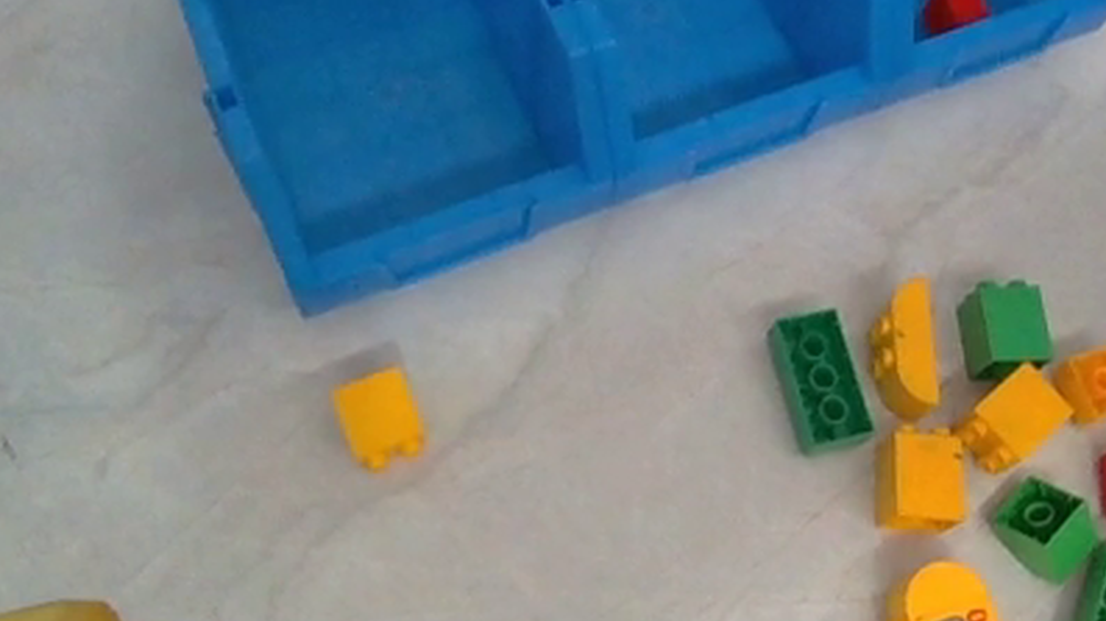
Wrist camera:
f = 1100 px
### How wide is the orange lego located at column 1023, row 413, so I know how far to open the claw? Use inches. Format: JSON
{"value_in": 1.2}

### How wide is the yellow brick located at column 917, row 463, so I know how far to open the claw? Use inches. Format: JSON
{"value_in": 1.5}

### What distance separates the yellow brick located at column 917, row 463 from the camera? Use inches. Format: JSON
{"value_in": 19.4}

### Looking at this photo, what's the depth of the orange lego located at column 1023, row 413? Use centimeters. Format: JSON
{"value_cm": 50.9}

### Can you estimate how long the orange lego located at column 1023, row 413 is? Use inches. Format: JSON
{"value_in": 1.9}

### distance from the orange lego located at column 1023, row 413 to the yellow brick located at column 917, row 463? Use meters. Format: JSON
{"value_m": 0.059}

